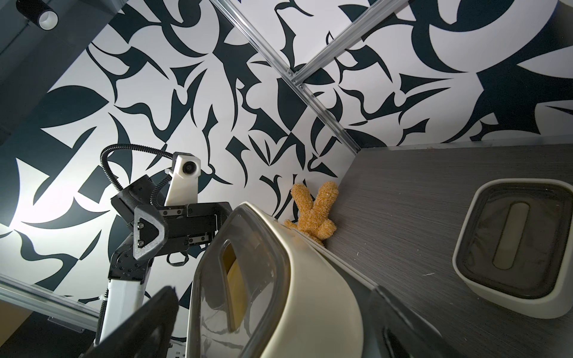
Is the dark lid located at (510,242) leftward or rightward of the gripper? right
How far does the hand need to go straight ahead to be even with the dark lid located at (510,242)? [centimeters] 18.9 centimeters
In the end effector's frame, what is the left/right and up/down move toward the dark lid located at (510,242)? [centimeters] right: 37.8 centimeters, then down: 14.0 centimeters
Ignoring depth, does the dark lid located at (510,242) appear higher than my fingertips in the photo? yes
